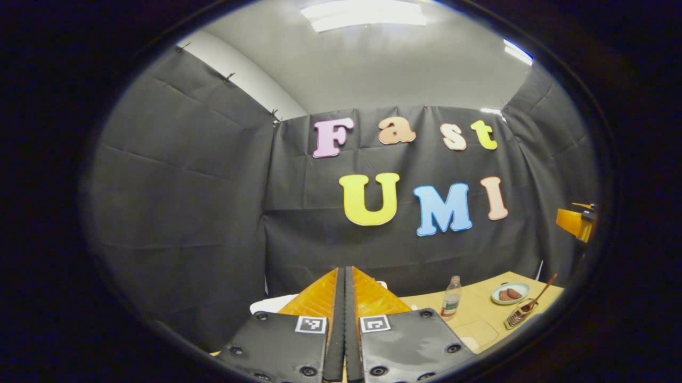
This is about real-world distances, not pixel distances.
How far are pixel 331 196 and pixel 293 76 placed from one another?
97.08 inches

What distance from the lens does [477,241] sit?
2.434 feet

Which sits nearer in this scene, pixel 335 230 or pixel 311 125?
pixel 335 230

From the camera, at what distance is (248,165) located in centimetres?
100.2

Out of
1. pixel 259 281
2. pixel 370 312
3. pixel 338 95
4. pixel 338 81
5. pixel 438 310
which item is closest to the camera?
pixel 370 312

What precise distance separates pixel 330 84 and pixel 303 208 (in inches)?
94.89

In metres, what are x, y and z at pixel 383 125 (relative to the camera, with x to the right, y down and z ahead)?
(0.284, -0.546, 1.075)

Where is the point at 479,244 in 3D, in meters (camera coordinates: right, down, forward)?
(0.814, 0.343, 0.732)

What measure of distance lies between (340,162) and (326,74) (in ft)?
6.78

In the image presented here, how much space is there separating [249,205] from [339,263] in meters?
0.70

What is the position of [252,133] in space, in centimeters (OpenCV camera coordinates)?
(-66.6, -50.7, 104.6)

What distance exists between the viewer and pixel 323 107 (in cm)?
277.9

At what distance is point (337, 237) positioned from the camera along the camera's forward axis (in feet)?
3.10

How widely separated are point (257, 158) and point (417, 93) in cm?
261.4

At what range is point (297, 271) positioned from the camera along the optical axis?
0.93 metres

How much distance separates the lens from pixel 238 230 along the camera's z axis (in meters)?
0.87

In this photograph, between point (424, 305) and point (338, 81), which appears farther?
point (338, 81)

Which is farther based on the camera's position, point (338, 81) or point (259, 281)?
point (338, 81)

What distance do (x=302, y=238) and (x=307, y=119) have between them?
1052 mm

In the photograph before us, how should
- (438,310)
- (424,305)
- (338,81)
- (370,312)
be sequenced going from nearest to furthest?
1. (370,312)
2. (438,310)
3. (424,305)
4. (338,81)

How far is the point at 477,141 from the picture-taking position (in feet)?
2.90

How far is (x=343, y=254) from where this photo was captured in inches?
36.06

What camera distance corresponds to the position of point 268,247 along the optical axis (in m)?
1.01
